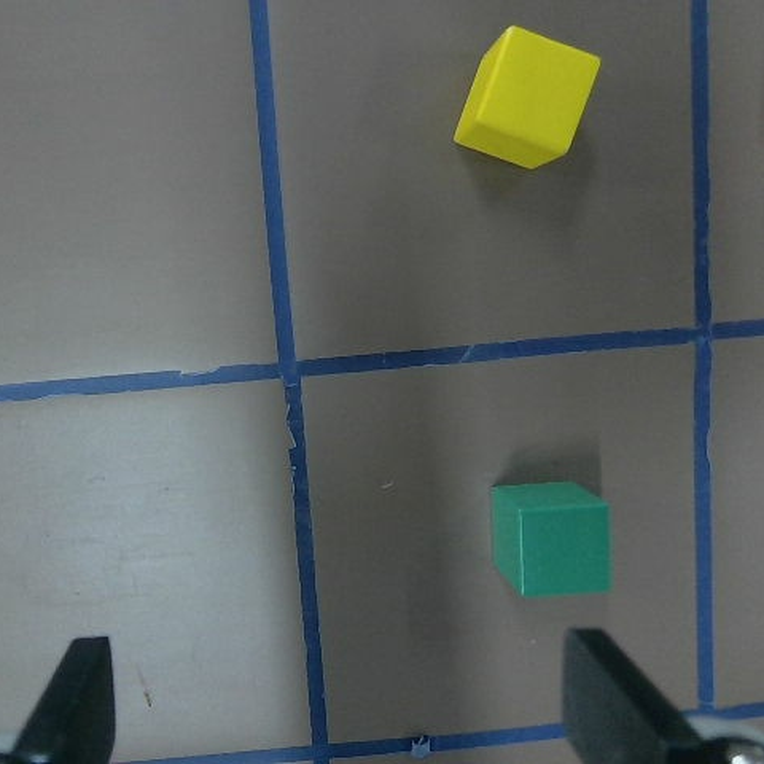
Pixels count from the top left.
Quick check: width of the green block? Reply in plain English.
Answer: The width of the green block is 6.5 cm.
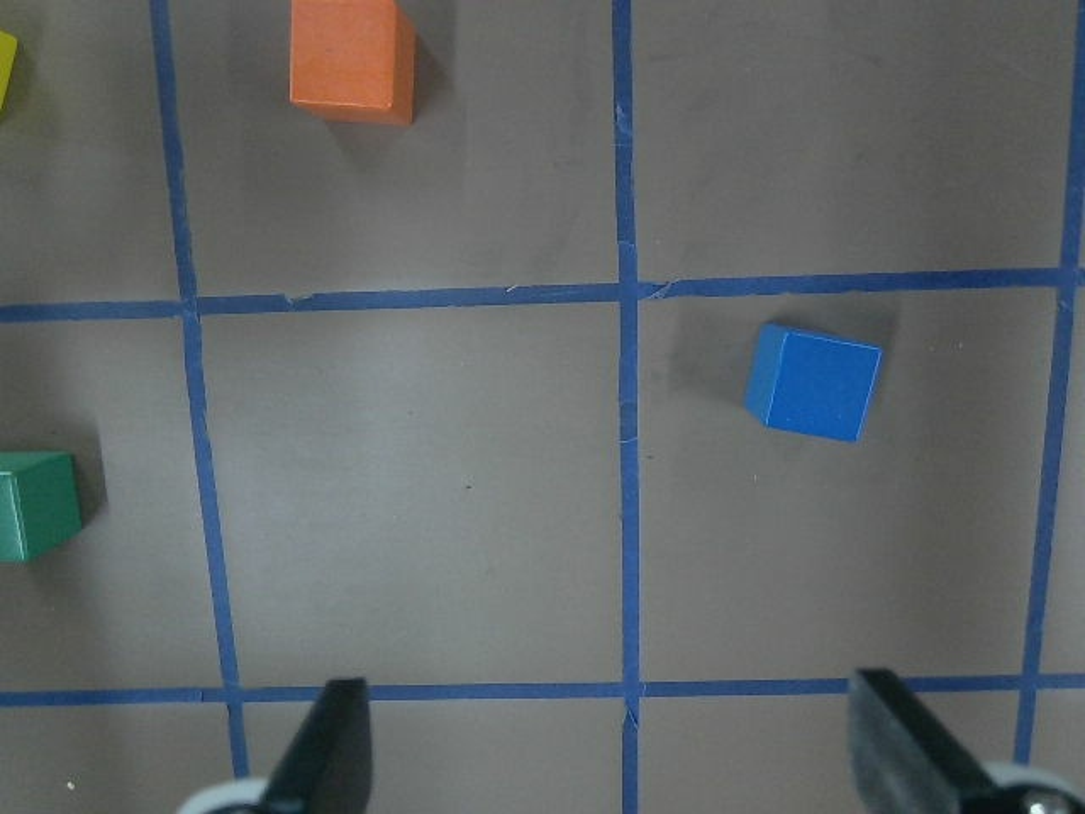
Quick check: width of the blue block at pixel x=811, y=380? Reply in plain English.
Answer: The width of the blue block at pixel x=811, y=380 is 6.0 cm.
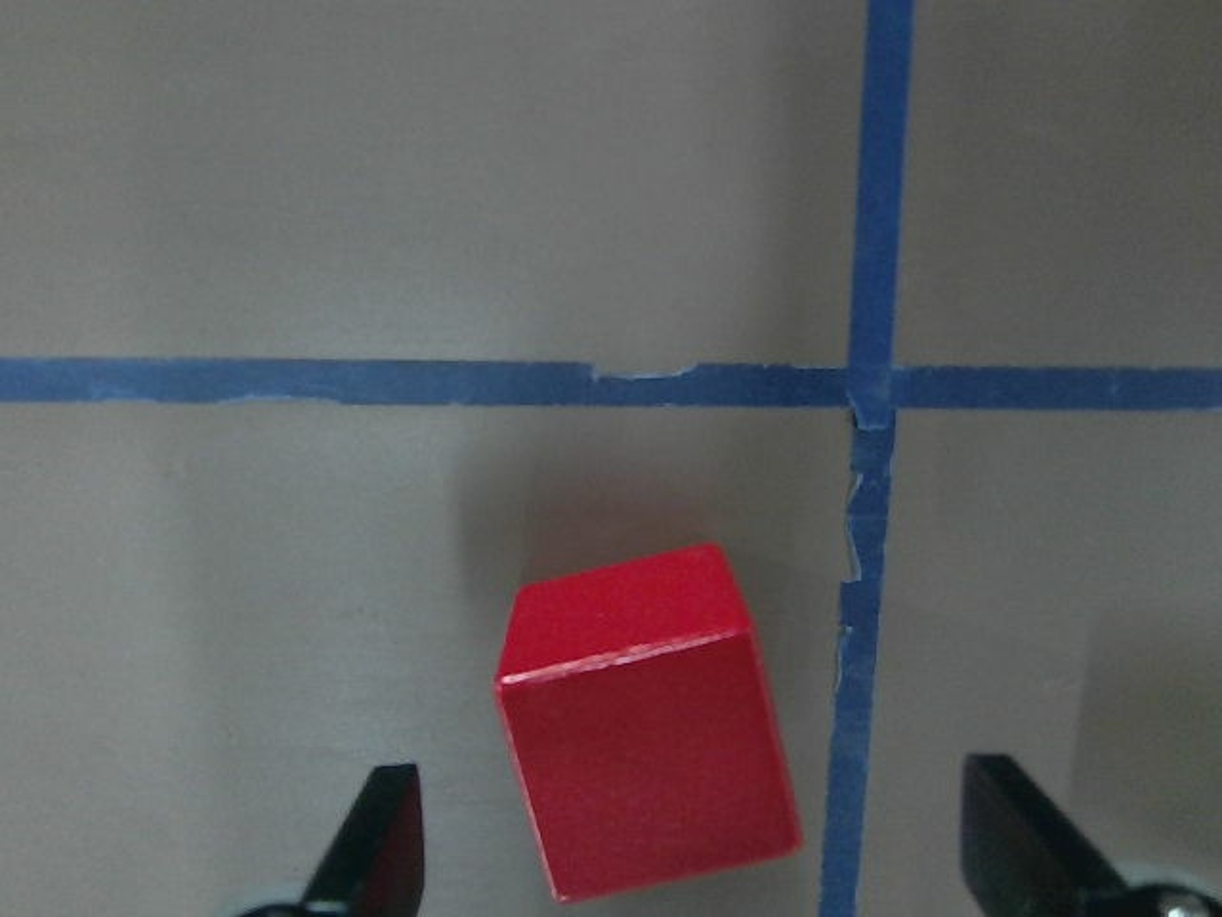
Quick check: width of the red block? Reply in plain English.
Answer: The width of the red block is 4.8 cm.
